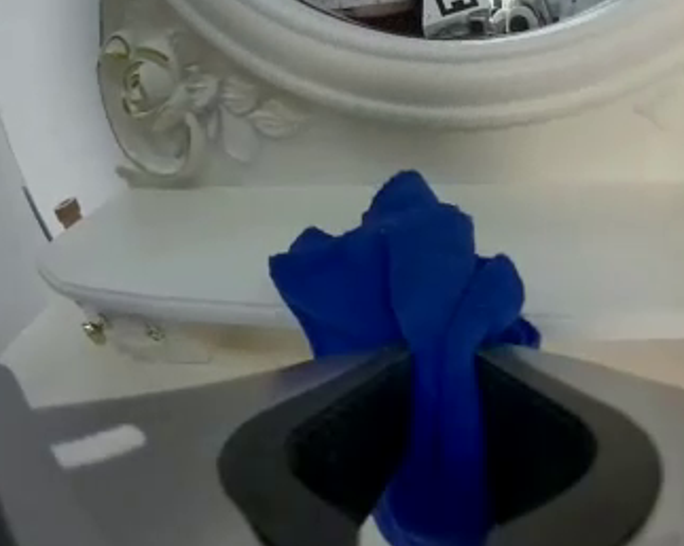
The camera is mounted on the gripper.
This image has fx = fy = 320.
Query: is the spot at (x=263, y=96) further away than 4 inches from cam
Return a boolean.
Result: true
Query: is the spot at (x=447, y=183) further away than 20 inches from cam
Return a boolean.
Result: false
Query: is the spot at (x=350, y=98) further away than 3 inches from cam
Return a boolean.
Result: true
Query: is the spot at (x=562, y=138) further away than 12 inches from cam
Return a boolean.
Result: false
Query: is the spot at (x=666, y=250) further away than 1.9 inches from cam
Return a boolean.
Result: true
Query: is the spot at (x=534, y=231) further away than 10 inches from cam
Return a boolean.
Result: false
